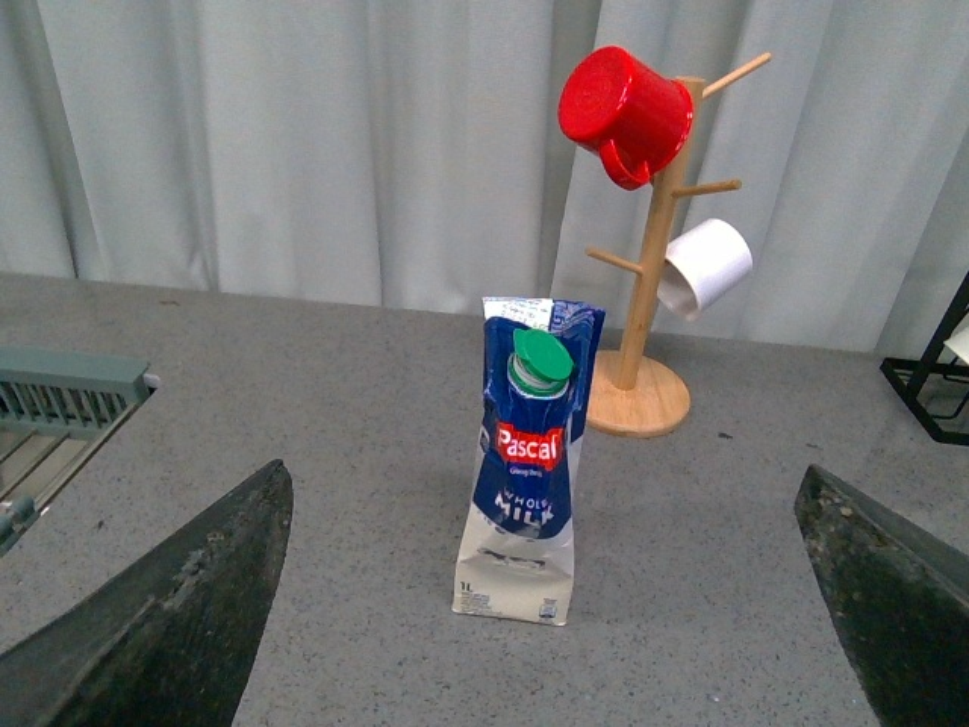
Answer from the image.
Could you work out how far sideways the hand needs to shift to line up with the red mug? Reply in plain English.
Approximately 8.2 centimetres right.
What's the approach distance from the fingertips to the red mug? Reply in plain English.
Roughly 34.9 centimetres ahead of the tips.
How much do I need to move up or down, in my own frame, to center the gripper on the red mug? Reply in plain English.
Offset is 1.7 centimetres up.
